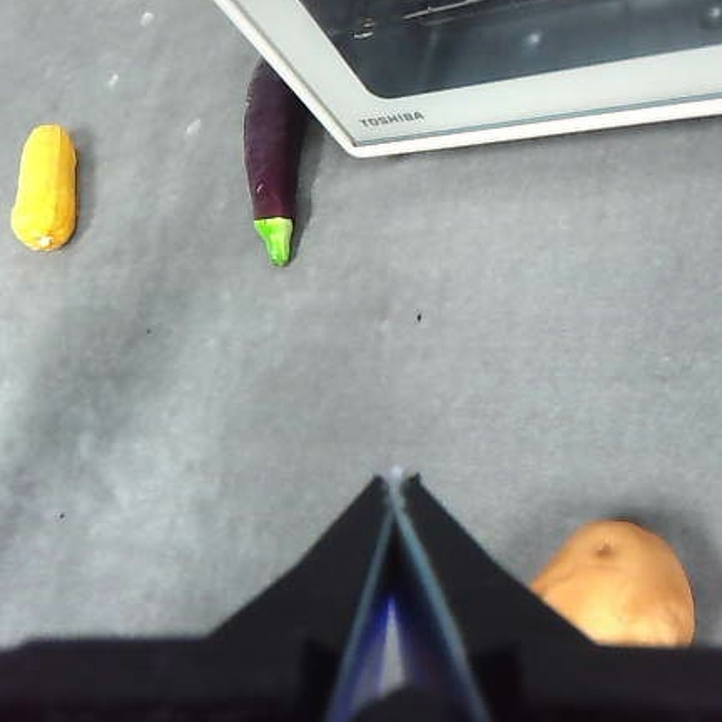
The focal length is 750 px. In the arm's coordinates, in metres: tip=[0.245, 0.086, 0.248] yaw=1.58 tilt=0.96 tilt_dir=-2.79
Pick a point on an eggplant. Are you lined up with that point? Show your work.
Eggplant: at (274, 122)
Spot straight below the gripper: (633, 659)
Gap right in the picture ≈ -0.177 m
Gap up in the picture ≈ 0.333 m
Picture right, in the arm's axes = (cos(yaw), sin(yaw)) = (cos(1.58), sin(1.58)) = (-0.009, 1.000)
Picture up, in the arm's axes = (-sin(yaw), cos(yaw)) = (-1.000, -0.009)
Move = gap right * picture right + gap up * picture up = -0.177 * (-0.009, 1.000) + 0.333 * (-1.000, -0.009) = (-0.331, -0.180) m
Goal = tip + move = (0.245, 0.086) + (-0.331, -0.180) = (-0.086, -0.094) m
Length of the move = sqrt((-0.331)^2 + (-0.180)^2) = 0.377 m
Lined up (within 0.02 m)? 0.377 >= 0.02, so no
